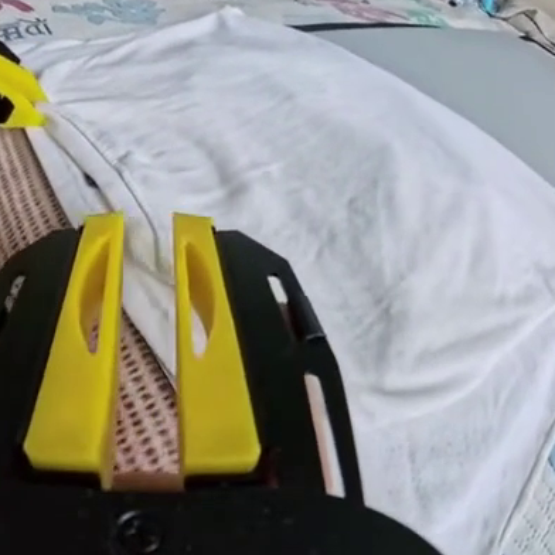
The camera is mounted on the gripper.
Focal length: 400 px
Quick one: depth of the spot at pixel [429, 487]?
15.8 inches
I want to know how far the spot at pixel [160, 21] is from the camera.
43.4 inches
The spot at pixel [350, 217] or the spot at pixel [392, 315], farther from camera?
the spot at pixel [350, 217]
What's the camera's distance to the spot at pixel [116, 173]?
20.7 inches
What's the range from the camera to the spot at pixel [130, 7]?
45.6 inches
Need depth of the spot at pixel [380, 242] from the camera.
21.4 inches
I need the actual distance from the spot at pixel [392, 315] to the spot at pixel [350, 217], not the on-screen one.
5.9 inches
